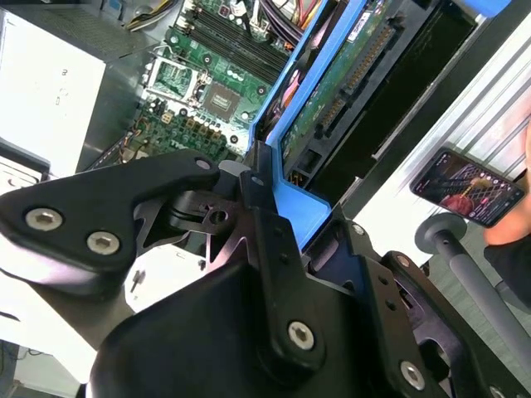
> What width must the gripper clear to close on the phone?
(a) 15.2 centimeters
(b) 8.0 centimeters
(b)
> What distance separates the motherboard from the camera?
(a) 177.8 centimeters
(b) 85.5 centimeters
(c) 41.1 centimeters
(d) 369.8 centimeters
(c)
> Please give distance of the phone at pixel (466, 186) from the motherboard at pixel (208, 92).
(a) 7.5 centimeters
(b) 13.0 centimeters
(c) 39.2 centimeters
(d) 22.6 centimeters
(c)
